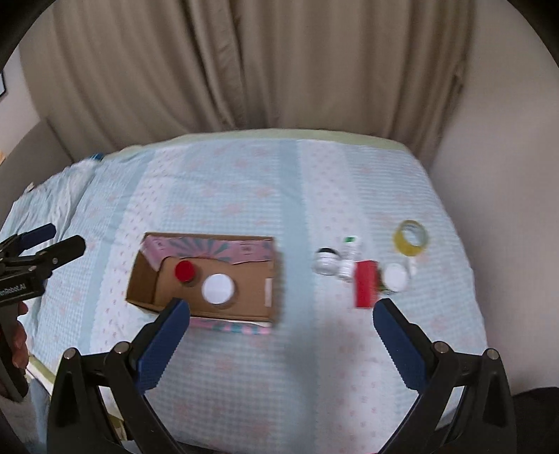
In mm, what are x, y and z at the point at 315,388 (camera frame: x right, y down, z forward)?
(72, 319, 336)

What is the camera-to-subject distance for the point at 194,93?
0.719 metres

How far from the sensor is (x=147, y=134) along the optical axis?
2.738 ft

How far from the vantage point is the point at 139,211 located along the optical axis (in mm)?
592

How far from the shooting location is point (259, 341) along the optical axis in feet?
1.307

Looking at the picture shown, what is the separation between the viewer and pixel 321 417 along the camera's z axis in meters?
0.298

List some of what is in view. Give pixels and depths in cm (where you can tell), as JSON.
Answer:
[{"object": "white-lidded jar", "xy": [395, 276], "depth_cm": 41.8}, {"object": "red box", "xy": [365, 284], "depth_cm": 42.2}, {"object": "red-lidded jar", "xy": [184, 270], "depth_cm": 44.7}, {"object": "small clear jar", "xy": [326, 261]}, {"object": "open cardboard box", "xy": [141, 279], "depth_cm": 41.1}, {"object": "yellow tape roll", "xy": [411, 237], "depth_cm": 52.2}]

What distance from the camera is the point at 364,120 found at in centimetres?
78.6

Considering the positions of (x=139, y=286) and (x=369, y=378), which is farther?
(x=139, y=286)

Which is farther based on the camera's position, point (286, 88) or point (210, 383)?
point (286, 88)

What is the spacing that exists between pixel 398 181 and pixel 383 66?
46.4 cm

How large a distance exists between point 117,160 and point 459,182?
1487mm

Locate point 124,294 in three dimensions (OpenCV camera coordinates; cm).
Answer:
(-40.8, 17.1, 44.1)

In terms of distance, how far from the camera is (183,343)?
38.8cm

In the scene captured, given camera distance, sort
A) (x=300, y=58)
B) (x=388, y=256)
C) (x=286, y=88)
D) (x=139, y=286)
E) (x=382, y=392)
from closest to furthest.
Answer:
(x=382, y=392), (x=139, y=286), (x=388, y=256), (x=300, y=58), (x=286, y=88)

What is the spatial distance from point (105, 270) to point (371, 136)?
3.556 ft

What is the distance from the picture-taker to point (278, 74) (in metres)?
0.683

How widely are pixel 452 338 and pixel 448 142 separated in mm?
773
